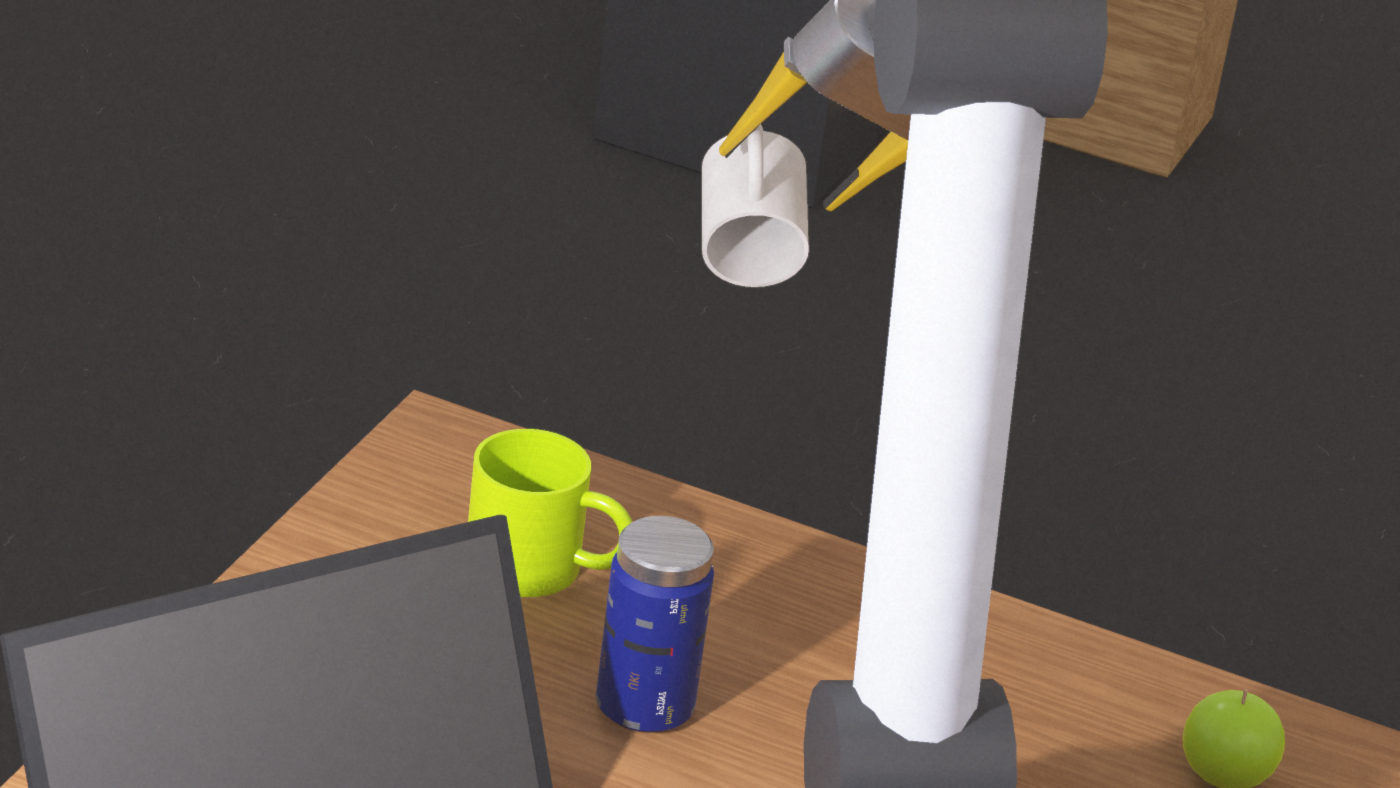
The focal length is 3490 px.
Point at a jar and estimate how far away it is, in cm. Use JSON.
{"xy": [655, 624], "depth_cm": 207.0}
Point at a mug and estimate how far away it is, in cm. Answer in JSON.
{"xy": [541, 505], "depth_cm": 218.7}
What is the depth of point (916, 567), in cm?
185.8
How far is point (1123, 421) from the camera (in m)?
3.833
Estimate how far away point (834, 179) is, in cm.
419.8
